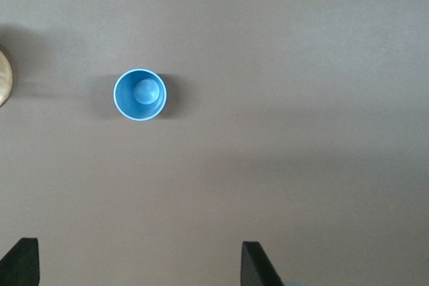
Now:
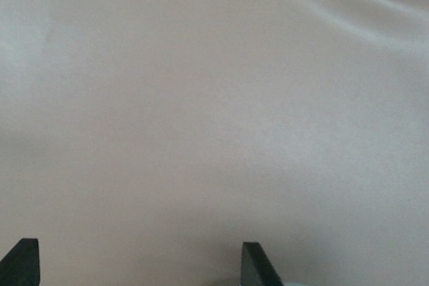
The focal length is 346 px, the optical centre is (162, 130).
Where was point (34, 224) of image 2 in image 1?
[239, 161]
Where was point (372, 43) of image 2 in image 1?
out of view
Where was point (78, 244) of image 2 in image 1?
[277, 167]
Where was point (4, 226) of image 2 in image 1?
[217, 170]
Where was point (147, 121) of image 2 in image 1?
[308, 51]
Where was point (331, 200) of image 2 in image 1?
out of view
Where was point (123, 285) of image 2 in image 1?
[322, 188]
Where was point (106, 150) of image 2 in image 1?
[280, 86]
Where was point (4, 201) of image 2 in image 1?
[211, 150]
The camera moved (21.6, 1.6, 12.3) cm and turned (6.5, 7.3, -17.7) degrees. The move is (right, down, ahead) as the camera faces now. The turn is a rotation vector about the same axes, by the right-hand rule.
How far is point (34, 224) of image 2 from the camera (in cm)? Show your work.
In image 1: (239, 161)
Lens distortion: small
With the camera's turn undone = (239, 161) rotated by (-6.5, -7.3, 17.7) degrees = (176, 215)
Disparity in x = 176 - 34 = 142 px
Pixels from centre = 176 - 162 = 14 px
Depth = (focal length × move right - pixels from centre × move ahead) / disparity = (346 × 21.6 - 14 × 12.3) / 142 = (7473.6 - 172.2) / 142 = 7301.4 / 142 = 51.4 cm
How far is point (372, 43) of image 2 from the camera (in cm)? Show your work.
In image 1: out of view, so can't triangulate
Estimated depth ≈ 51.6 cm
